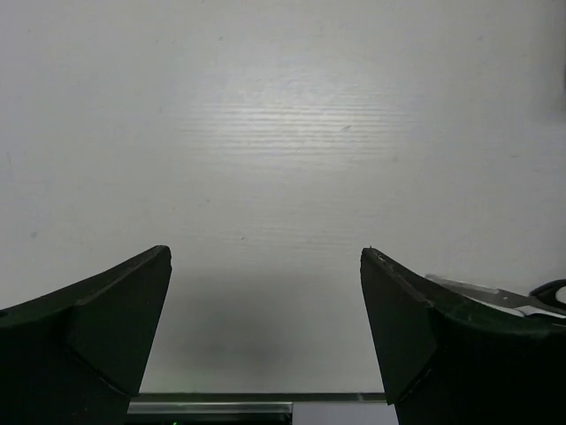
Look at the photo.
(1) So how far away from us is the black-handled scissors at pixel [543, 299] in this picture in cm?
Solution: 29.5 centimeters.
